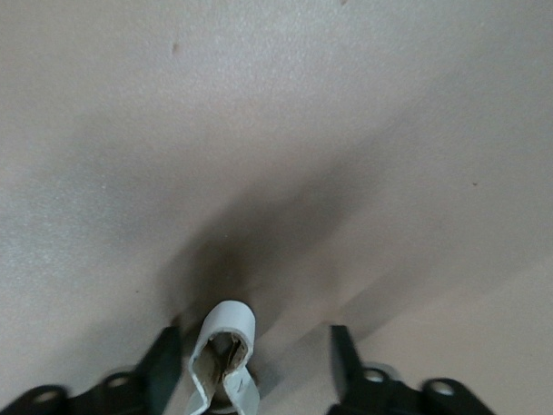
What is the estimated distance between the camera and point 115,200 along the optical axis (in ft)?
0.45

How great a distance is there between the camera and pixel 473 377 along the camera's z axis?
6.72 inches

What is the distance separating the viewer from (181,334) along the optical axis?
0.15 m

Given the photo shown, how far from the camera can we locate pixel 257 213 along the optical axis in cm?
14.1

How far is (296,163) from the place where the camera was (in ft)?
0.45

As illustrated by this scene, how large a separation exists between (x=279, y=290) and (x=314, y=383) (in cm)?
5.4

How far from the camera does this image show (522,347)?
0.17m

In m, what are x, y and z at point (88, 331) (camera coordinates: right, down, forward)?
(-0.082, 0.054, 0.151)

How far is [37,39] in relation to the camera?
0.12 metres

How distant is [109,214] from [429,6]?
0.14m

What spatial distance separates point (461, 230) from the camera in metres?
0.15

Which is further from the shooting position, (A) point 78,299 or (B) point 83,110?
(A) point 78,299

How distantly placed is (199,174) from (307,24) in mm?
66

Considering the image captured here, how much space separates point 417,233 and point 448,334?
0.182ft

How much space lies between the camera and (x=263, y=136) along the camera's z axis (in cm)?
13.2

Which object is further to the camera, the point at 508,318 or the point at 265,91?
the point at 508,318

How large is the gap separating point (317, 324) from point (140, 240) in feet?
0.28

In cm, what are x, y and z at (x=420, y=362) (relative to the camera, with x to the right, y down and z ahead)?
(6.9, 7.5, 16.6)

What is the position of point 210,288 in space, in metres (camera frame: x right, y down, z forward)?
(-0.028, 0.034, 0.149)

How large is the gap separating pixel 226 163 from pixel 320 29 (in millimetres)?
58

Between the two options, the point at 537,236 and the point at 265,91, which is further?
the point at 537,236
